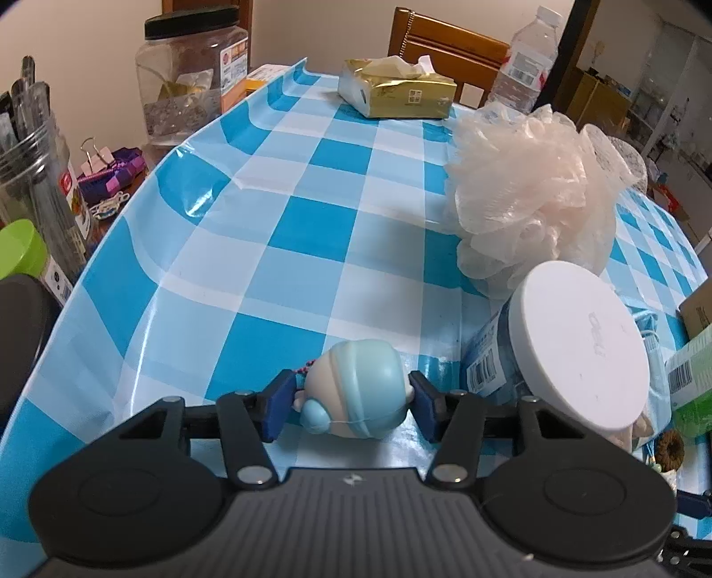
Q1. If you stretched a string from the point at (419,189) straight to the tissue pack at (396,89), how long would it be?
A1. It's about 6.3 in.

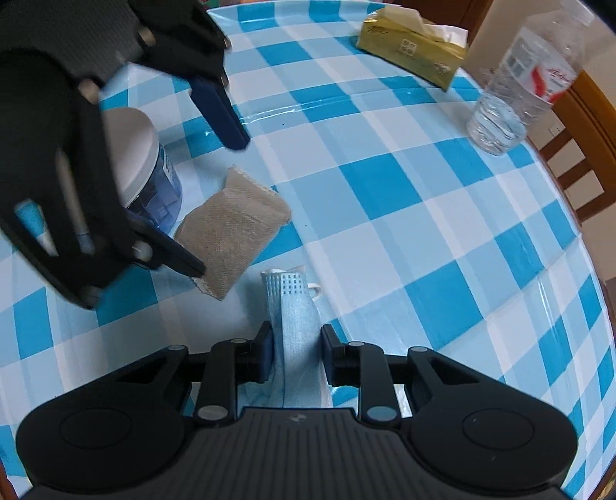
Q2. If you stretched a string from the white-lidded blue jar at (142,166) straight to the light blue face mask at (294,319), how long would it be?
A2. It's about 4.7 in.

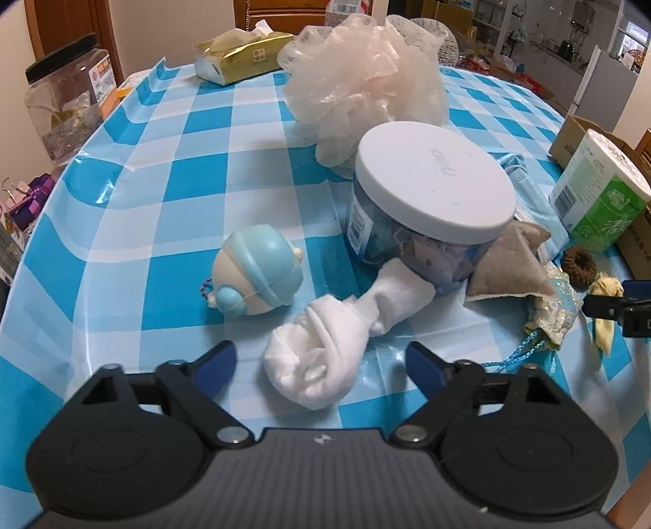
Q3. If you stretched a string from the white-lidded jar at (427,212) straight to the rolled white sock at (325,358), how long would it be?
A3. It's about 3.1 in.

